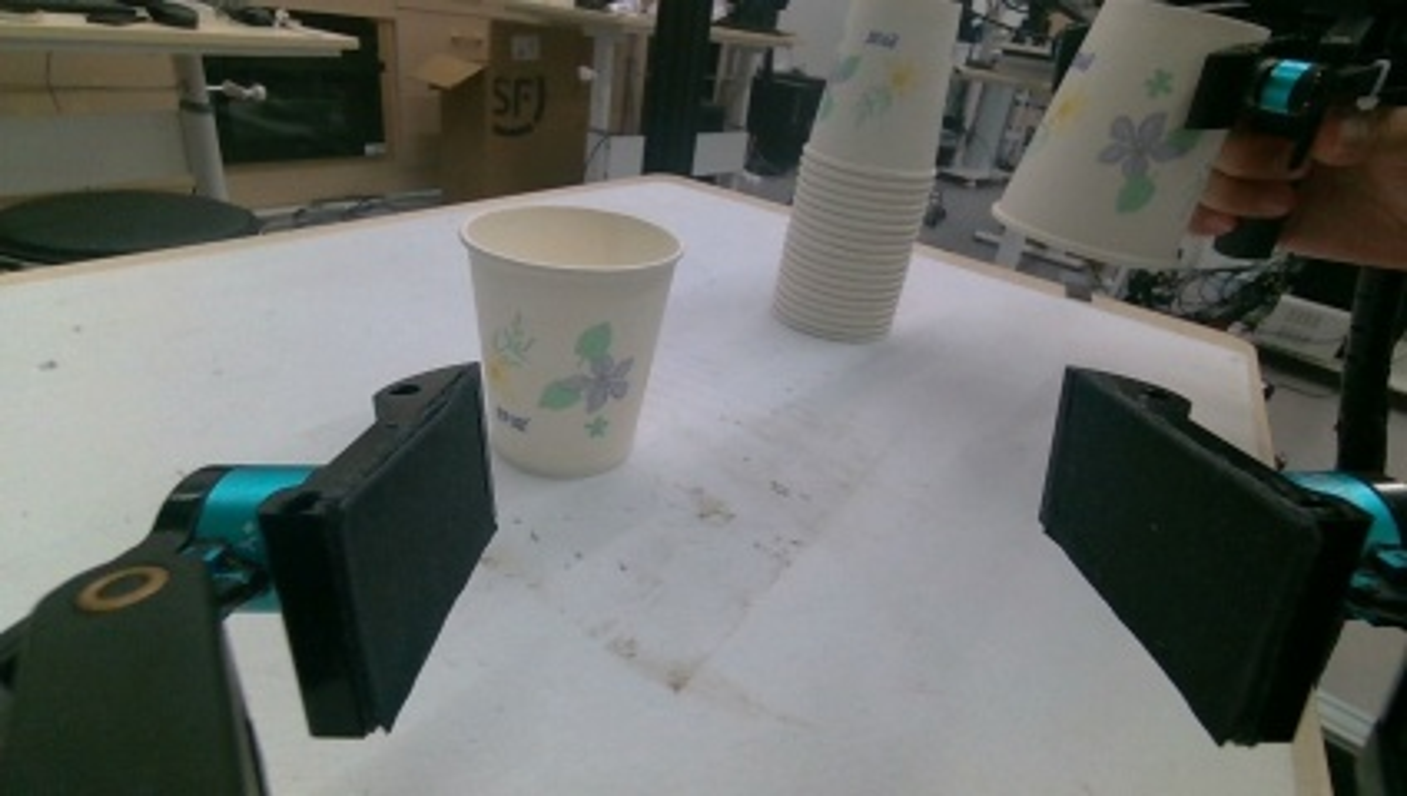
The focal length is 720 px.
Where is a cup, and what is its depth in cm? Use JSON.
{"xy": [572, 402], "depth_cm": 23.8}
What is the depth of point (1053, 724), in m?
0.191
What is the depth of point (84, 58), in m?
1.644
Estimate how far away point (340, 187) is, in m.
2.519
